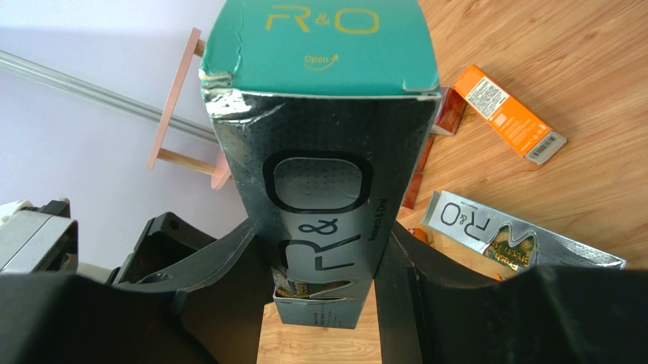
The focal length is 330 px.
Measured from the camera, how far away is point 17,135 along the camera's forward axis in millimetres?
786

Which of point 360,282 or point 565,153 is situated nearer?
point 360,282

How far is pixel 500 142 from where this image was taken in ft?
1.282

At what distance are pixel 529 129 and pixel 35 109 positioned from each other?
1.072 m

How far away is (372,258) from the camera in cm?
11.1

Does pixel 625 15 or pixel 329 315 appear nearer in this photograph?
pixel 329 315

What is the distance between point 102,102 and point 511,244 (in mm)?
1050

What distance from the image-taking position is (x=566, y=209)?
308 mm

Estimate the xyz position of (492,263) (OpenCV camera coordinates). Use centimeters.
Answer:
(18.9, 9.1, 35.5)

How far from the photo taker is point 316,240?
3.95 inches

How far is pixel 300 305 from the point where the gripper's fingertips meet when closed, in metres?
0.042

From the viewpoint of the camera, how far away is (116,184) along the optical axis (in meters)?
0.863

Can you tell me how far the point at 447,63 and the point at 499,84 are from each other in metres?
0.119

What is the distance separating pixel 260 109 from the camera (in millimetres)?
61

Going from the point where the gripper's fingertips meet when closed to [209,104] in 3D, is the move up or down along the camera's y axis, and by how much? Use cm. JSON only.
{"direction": "up", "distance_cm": 3.2}

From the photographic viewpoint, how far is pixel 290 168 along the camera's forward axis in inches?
2.90

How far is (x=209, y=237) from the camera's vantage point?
0.240 m

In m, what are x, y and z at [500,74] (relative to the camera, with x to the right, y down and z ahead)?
(0.235, -0.139, 0.421)

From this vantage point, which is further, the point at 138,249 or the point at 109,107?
the point at 109,107

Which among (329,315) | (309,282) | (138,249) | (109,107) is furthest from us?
(109,107)

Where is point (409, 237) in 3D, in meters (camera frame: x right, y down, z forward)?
(0.029, 0.018, 0.105)

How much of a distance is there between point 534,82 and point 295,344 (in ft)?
1.968

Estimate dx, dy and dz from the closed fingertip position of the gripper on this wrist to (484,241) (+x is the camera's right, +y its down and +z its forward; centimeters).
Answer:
(16.7, 4.4, 17.7)

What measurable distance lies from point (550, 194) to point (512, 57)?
0.632 ft

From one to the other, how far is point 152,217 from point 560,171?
0.898m

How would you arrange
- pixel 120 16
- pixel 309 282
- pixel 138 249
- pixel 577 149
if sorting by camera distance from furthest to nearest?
pixel 120 16 → pixel 577 149 → pixel 138 249 → pixel 309 282

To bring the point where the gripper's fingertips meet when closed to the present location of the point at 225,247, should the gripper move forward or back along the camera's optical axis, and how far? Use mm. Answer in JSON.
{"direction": "back", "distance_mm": 51}
